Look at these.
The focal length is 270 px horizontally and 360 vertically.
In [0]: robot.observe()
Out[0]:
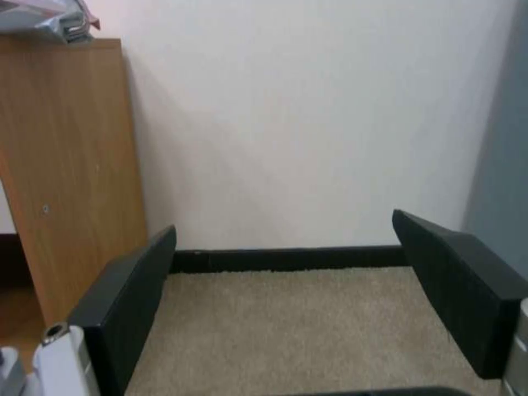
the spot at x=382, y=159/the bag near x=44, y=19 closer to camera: The bag near x=44, y=19
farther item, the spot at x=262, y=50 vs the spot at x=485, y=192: The spot at x=485, y=192
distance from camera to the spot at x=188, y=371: 20.8 in
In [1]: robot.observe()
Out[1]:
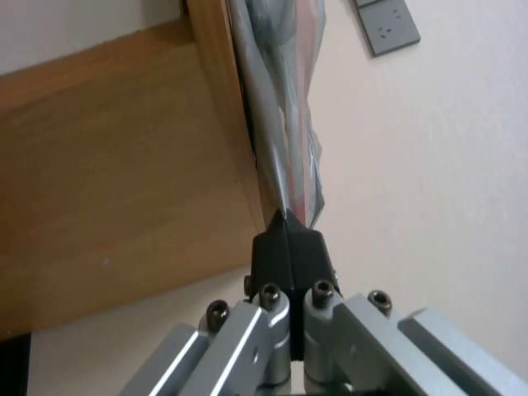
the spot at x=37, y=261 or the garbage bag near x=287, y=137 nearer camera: The garbage bag near x=287, y=137
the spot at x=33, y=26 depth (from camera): 4.5 in
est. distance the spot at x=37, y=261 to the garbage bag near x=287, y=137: 9.7 in
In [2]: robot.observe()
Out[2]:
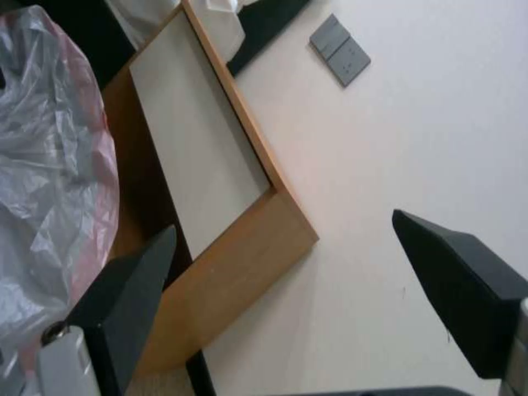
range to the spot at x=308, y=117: 29.8 in
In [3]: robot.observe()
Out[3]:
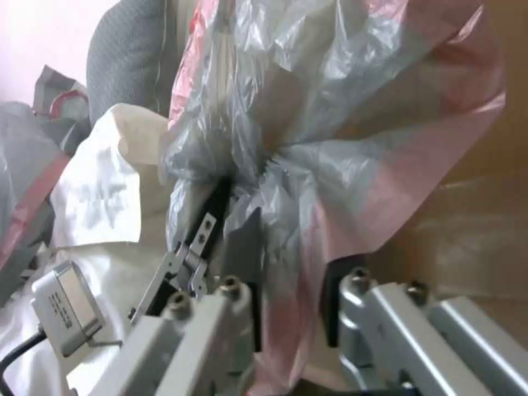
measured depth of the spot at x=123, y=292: 15.4 in
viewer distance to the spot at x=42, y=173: 16.2 in
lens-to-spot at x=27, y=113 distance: 17.8 in
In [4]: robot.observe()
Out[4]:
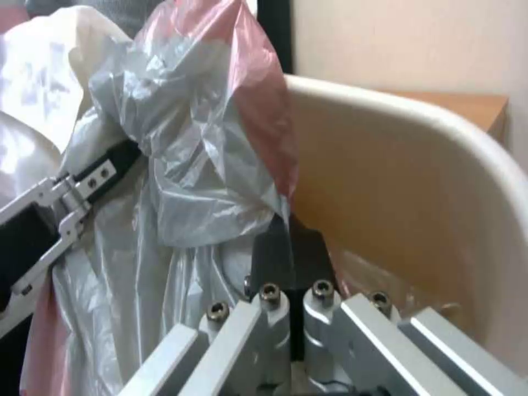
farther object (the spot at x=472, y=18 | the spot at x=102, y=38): The spot at x=472, y=18
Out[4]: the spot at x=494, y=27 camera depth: 17.5 in
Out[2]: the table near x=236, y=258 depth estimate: 18.4 in
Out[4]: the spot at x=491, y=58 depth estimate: 18.1 in
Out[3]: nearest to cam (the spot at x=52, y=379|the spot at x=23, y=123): The spot at x=52, y=379
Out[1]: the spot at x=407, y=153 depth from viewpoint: 16.4 in
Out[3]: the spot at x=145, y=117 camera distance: 15.0 in
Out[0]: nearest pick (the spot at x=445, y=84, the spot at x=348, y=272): The spot at x=445, y=84
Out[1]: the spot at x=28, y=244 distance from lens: 8.3 in
